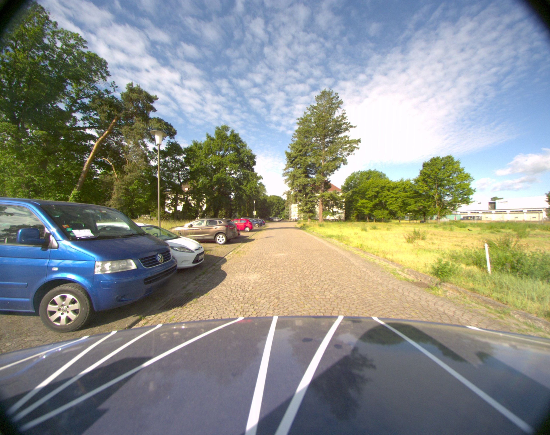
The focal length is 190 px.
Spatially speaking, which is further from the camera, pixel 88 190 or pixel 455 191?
pixel 455 191

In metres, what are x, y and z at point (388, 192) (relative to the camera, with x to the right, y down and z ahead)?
(24.71, -5.97, 42.40)

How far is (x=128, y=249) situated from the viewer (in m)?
3.53

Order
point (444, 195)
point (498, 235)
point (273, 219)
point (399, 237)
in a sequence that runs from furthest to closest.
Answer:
point (273, 219) > point (444, 195) > point (498, 235) > point (399, 237)

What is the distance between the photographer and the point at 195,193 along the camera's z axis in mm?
41287

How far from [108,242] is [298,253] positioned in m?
7.07

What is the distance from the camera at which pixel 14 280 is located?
2.62 meters

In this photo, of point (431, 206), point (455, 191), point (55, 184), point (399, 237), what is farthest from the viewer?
point (431, 206)

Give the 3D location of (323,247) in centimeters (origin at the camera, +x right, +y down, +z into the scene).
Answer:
(264, 158, 1088)

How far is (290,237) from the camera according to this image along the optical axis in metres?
16.0

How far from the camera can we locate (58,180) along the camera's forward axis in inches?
1029

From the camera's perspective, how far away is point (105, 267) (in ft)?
9.30

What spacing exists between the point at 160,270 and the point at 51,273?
54.3 inches

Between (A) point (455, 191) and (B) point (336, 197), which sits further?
(B) point (336, 197)

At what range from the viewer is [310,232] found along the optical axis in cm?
2215

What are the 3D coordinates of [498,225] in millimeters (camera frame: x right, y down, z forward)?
(27364, 663, 23758)

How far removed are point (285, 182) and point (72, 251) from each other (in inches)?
1872

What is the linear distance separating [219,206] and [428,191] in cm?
4256

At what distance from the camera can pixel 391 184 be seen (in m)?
43.1

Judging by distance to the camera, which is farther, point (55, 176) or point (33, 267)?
point (55, 176)

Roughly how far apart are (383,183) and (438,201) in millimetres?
15284

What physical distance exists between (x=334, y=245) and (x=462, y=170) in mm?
31532

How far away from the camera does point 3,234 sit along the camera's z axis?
3.10 metres
